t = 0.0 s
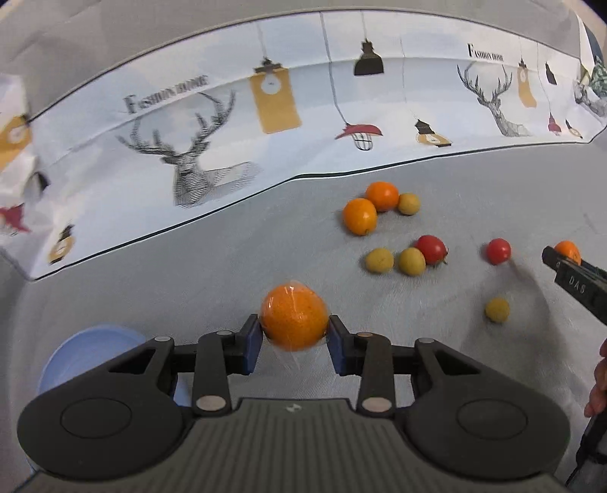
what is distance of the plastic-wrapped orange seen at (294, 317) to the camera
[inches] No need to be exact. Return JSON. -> {"value_in": 5}
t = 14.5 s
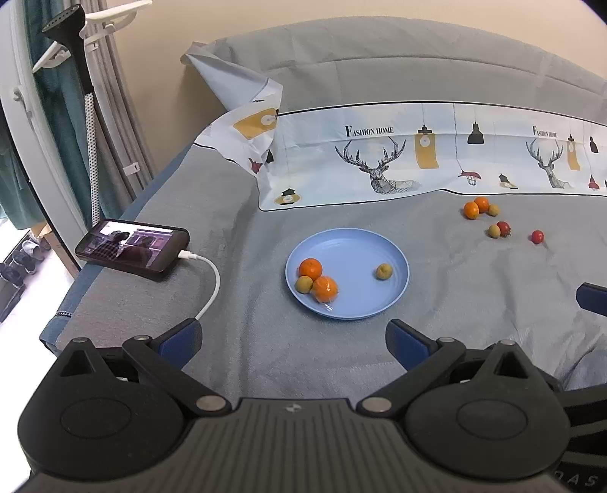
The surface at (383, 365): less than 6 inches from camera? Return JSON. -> {"value": false}
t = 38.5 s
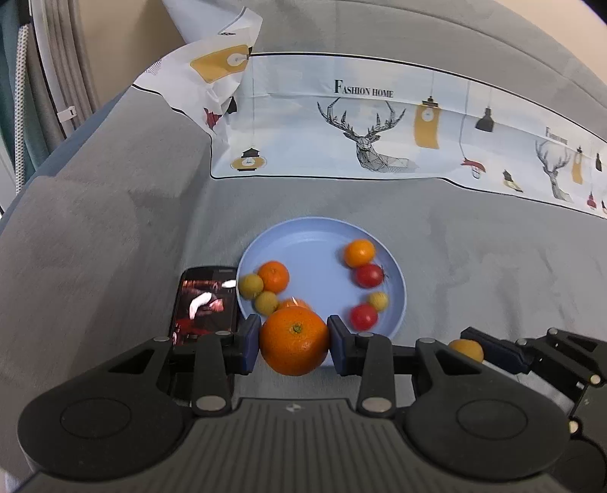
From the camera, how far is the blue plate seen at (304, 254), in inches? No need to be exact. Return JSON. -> {"value_in": 14}
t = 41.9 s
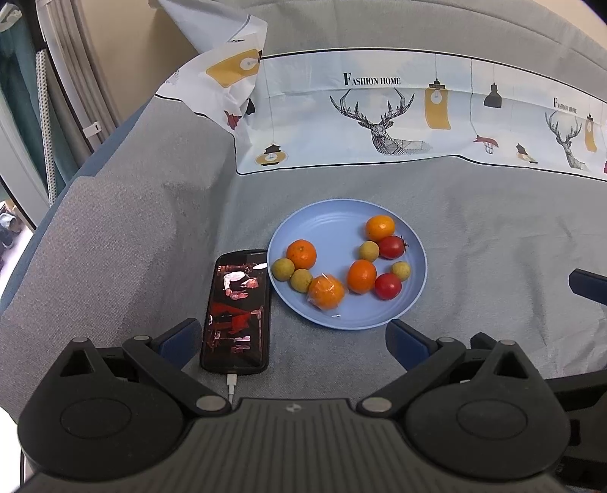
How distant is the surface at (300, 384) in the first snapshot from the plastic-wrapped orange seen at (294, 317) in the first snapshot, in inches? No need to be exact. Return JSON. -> {"value_in": 5}
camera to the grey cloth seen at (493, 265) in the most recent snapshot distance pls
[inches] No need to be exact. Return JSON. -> {"value_in": 13}
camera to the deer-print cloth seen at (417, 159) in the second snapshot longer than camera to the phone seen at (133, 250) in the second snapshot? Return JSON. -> {"value": true}
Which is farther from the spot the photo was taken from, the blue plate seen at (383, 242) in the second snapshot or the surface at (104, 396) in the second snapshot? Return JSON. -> {"value": "blue plate seen at (383, 242) in the second snapshot"}
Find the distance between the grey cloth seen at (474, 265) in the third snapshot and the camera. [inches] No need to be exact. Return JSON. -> {"value_in": 15}
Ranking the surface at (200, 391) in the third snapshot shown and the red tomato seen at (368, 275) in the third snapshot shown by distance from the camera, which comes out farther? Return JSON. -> {"value": "red tomato seen at (368, 275) in the third snapshot shown"}
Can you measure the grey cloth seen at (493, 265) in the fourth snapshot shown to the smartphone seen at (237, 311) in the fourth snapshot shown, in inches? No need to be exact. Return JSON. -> {"value_in": 14}
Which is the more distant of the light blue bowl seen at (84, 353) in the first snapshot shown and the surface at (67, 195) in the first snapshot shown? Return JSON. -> {"value": "surface at (67, 195) in the first snapshot shown"}
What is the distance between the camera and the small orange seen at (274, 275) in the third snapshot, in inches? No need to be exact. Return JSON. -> {"value_in": 12}
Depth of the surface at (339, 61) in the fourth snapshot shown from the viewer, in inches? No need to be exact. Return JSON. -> {"value_in": 19}
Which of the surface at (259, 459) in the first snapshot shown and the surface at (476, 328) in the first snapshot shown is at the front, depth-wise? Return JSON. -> {"value": "surface at (259, 459) in the first snapshot shown"}
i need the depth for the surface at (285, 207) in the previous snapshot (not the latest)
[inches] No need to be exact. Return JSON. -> {"value_in": 17}
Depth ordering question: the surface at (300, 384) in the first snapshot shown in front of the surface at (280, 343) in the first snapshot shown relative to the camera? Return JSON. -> {"value": false}
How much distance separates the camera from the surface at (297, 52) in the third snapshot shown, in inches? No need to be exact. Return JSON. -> {"value_in": 18}
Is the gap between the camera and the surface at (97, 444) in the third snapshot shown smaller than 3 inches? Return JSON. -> {"value": true}
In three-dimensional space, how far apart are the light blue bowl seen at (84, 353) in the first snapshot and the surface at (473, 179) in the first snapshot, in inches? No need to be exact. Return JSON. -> {"value_in": 21}
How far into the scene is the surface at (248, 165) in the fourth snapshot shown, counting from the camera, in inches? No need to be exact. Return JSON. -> {"value_in": 21}
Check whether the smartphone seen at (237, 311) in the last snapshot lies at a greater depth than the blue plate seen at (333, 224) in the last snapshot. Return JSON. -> {"value": false}
